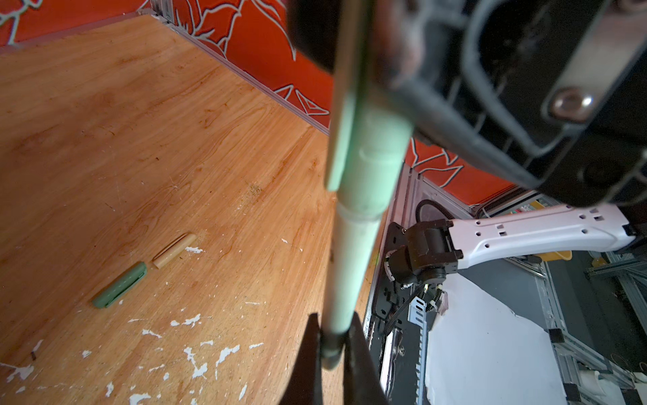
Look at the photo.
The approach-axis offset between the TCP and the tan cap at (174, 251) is 18.7 centimeters.
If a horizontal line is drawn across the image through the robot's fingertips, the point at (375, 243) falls above it.
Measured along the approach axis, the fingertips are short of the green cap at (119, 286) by 13.6 centimeters.
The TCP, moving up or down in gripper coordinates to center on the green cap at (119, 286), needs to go 12.7 centimeters down.
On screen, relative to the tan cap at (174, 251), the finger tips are lower.
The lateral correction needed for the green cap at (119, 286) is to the left.
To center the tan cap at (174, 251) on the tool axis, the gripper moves 21.4 centimeters to the left and 11.9 centimeters down.
